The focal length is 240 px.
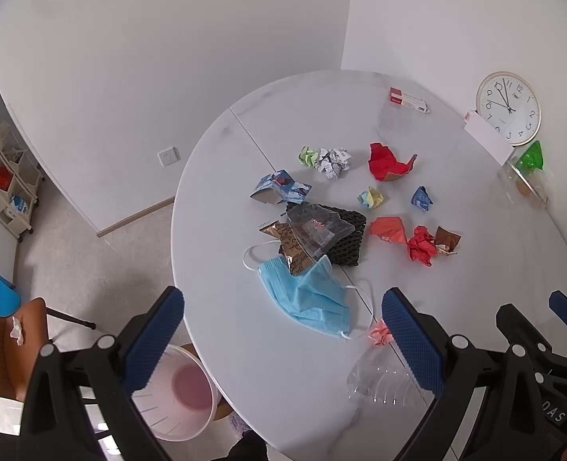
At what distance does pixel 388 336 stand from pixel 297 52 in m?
1.210

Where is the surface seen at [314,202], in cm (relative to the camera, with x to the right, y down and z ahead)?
(5.5, -5.0, 42.4)

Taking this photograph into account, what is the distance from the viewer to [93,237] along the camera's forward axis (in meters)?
1.210

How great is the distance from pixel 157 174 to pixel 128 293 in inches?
25.35

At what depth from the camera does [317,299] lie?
0.302 m

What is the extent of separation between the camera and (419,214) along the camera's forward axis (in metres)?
0.420

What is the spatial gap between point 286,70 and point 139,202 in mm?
1070

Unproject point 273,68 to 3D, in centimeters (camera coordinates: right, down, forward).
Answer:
(-4.7, -77.2, 98.1)

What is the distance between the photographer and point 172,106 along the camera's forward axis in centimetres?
90.0

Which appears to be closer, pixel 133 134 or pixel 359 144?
pixel 359 144

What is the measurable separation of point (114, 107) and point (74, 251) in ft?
3.298

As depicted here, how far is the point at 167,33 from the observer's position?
622mm

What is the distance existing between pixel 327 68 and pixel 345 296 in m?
1.255

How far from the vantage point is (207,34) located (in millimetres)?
704

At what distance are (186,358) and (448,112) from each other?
1215mm

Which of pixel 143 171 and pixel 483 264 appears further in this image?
pixel 143 171

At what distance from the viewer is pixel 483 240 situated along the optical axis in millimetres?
394

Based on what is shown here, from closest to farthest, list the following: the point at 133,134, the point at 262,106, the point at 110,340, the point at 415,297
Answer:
the point at 110,340 → the point at 415,297 → the point at 262,106 → the point at 133,134

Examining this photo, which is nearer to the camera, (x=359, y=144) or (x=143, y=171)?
(x=359, y=144)

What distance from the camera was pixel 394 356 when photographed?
0.946 ft

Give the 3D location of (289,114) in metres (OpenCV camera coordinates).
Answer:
(0.016, -0.297, 0.577)

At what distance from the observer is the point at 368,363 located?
0.285 metres

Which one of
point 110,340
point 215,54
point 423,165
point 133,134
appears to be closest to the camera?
point 110,340
